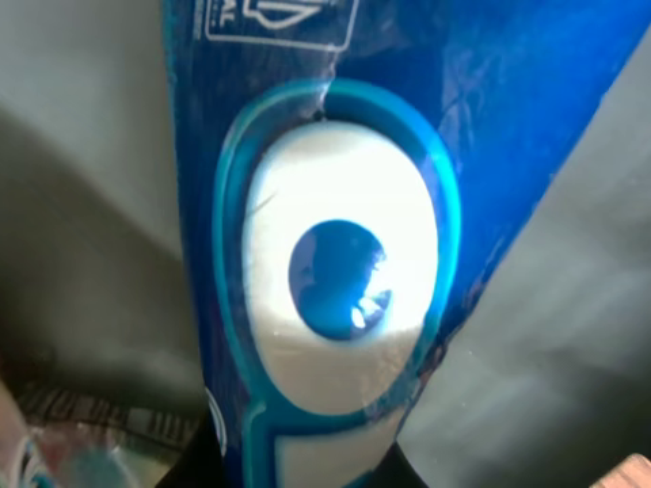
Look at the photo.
In the real scene, the spot at [118, 293] and the spot at [602, 376] are separated by 16.7 cm, point to point.
Seen from the camera, of the spot at [602, 224] and the spot at [619, 366] the further one is the spot at [619, 366].
Depth-wise, of the spot at [602, 376] and the spot at [168, 243], the nearer is the spot at [168, 243].
The estimated depth of the spot at [118, 293] from the camera is 12.7 cm.
From where the picture was taken, the spot at [41, 241] is about 11.8 cm away.
